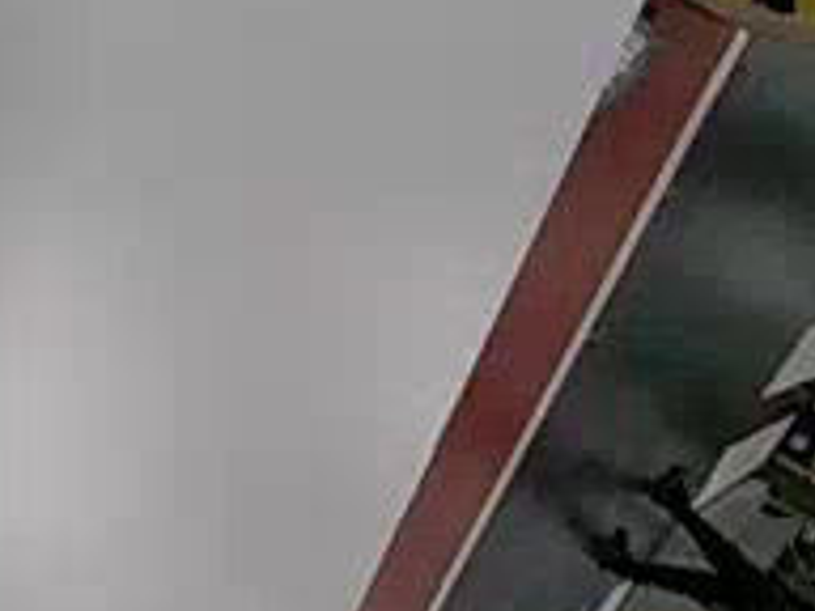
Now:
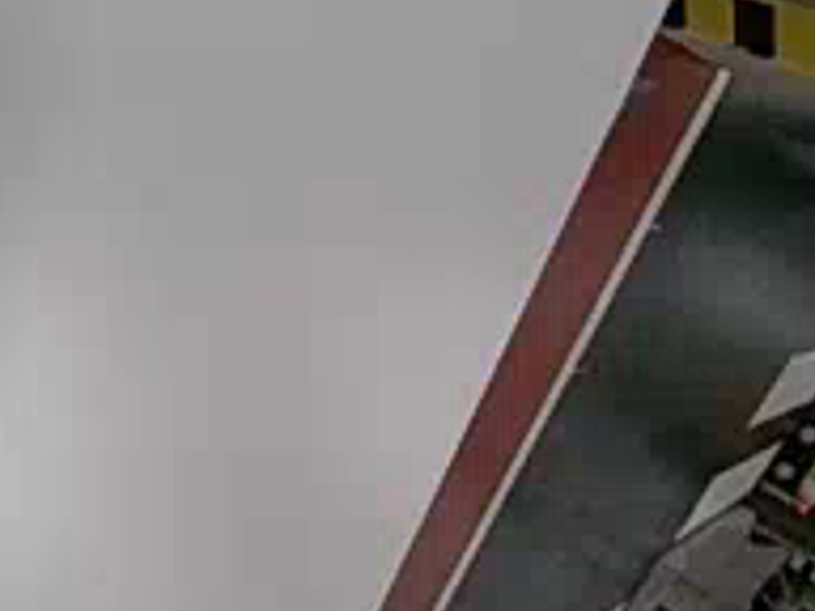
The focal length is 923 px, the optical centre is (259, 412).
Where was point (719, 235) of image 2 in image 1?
[735, 201]
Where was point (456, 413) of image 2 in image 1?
[466, 342]
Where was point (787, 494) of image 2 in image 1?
[800, 466]
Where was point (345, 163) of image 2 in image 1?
[353, 62]
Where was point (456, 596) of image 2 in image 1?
[467, 564]
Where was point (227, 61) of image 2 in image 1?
out of view
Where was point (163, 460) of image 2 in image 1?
[170, 367]
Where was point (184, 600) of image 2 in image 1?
[193, 518]
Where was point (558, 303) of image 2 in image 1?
[571, 268]
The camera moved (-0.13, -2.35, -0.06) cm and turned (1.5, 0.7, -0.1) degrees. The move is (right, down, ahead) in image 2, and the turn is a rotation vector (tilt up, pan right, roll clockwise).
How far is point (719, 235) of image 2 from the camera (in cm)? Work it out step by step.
Match in image 1: (735, 201)
Lens distortion: small
Without the rotation = (735, 201) rotated by (-1.5, -0.7, 0.1) degrees = (719, 228)
Shift in y = 228 − 235 = -7 px, too small to triangulate
Depth by eye ≈ 339.6 cm
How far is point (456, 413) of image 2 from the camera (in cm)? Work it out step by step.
Match in image 1: (466, 342)
Lens distortion: small
Without the rotation = (466, 342) rotated by (-1.5, -0.7, 0.1) degrees = (454, 367)
Shift in y = 367 − 413 = -46 px
Pixels from centre = 367 − 412 = -45 px
Depth = (focal length × move down − pixels from centre × move ahead) / shift = (923 × (-2.35) − (-45) × (-0.06)) / (-46) = (-2169.05 − 2.7) / (-46) = -2171.75 / (-46) = 47.2 cm
